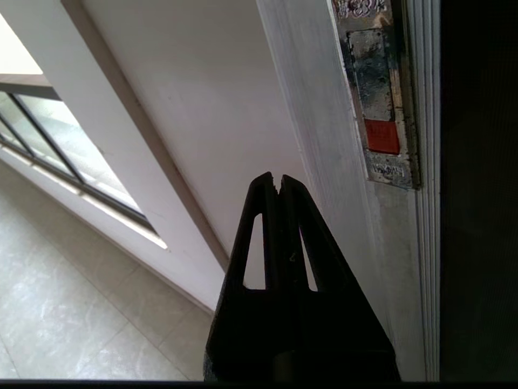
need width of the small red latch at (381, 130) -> Approximately 1.1 cm
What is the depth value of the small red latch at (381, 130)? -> Approximately 13.7 cm
